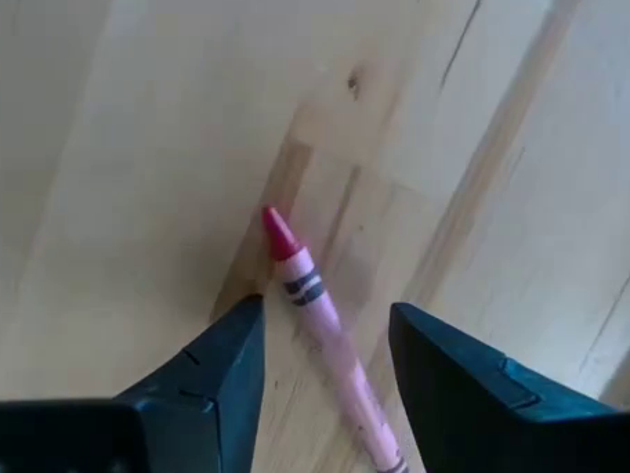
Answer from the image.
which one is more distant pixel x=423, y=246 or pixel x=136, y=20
pixel x=423, y=246
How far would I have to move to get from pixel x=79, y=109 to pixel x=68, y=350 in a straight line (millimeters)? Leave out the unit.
58
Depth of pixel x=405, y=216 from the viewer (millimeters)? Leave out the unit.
112
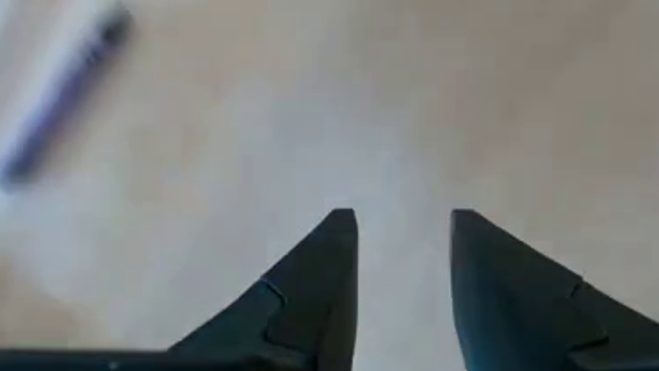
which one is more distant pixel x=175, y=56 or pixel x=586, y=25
pixel x=175, y=56
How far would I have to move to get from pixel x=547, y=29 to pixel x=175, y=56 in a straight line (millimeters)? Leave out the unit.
127
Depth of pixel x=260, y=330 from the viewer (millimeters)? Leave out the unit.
63
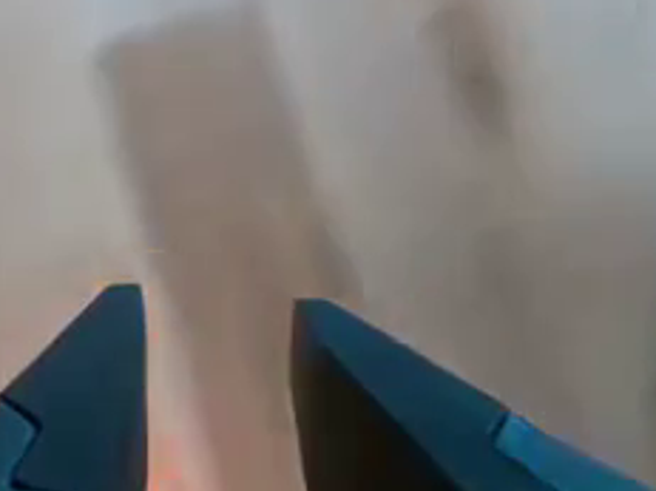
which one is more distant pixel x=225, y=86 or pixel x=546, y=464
pixel x=225, y=86
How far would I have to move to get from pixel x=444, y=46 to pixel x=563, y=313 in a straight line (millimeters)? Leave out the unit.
63
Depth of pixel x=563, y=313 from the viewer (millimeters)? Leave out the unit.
211
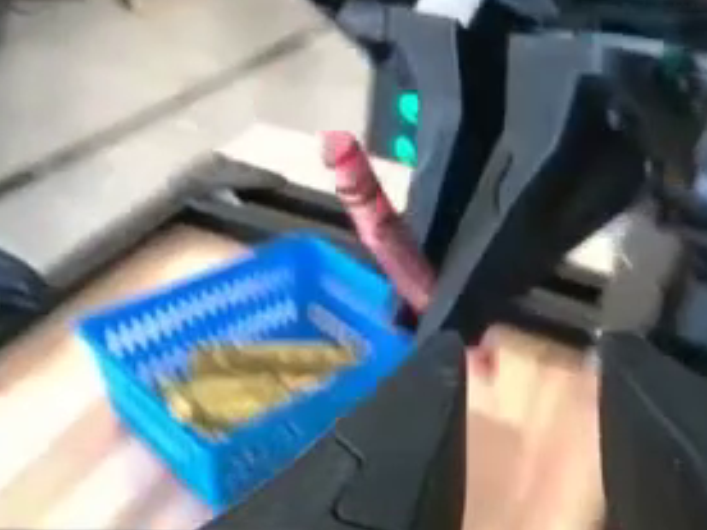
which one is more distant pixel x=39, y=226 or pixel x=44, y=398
pixel x=39, y=226
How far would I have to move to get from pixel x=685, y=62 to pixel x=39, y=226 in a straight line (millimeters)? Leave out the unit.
2248
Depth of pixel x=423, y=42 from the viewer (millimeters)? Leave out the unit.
206
